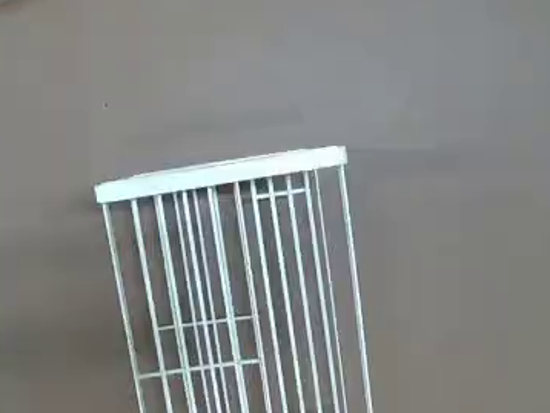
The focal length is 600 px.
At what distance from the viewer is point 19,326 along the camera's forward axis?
0.582 m

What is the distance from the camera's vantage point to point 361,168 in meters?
0.600

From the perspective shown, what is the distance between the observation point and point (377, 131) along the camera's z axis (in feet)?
1.962

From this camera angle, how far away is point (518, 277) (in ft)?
2.041

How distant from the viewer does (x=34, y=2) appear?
559 millimetres

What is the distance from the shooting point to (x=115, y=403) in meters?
0.598

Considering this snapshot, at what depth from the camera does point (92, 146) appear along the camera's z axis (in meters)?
0.575

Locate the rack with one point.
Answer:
(238, 355)

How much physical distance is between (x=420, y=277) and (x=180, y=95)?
0.300 meters

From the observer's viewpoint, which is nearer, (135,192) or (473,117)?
(135,192)

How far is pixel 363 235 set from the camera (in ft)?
1.987

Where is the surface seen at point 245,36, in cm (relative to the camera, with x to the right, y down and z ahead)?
(-3.0, -16.3, 58.0)

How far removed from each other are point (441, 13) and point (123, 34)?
305 mm

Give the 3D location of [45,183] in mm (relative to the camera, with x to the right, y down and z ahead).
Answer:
(-229, -23, 573)

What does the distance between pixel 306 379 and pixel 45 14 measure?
17.62 inches

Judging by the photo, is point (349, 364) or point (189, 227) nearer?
point (189, 227)

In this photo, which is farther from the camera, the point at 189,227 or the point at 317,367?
the point at 317,367

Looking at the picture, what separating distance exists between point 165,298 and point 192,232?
73 millimetres
